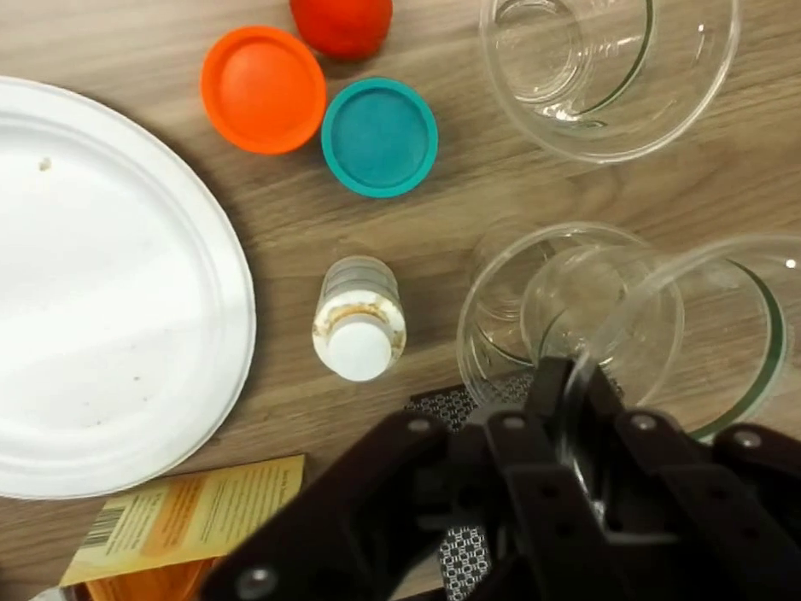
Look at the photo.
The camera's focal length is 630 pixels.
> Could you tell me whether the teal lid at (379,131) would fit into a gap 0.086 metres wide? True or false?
True.
